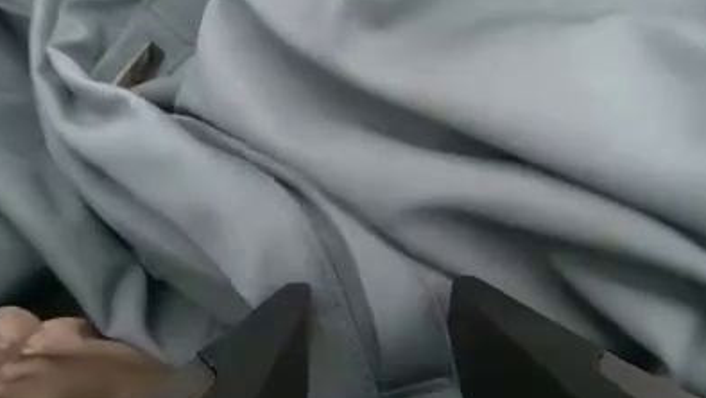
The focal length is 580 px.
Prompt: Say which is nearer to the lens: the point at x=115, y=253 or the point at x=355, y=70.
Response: The point at x=355, y=70.

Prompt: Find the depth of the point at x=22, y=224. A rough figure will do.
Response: 138 mm.

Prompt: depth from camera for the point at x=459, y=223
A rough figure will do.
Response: 113 mm.

